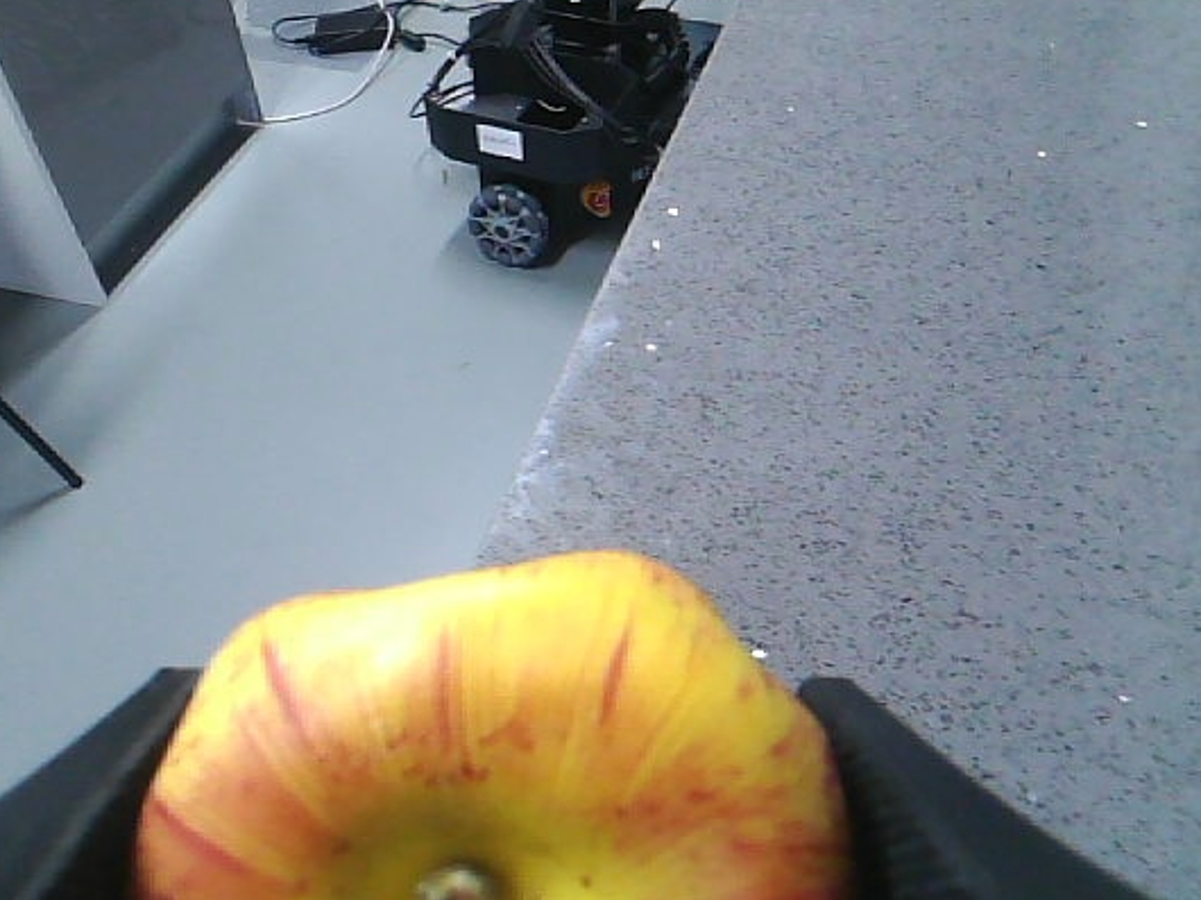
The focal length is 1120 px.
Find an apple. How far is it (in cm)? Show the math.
Pixel: (504, 810)
Edges: (146, 802), (841, 802)
Apparent span = 841 - 146 = 695 px
Physical span ≈ 5.9 cm
Distance from the camera = focal length * physical span / apparent span = 1120 * 5.9 / 695 = 9.5 cm
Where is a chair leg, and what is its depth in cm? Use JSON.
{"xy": [10, 418], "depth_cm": 164.3}
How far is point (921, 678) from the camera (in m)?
0.437
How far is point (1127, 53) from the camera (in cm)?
73.1
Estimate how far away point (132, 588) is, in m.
1.588
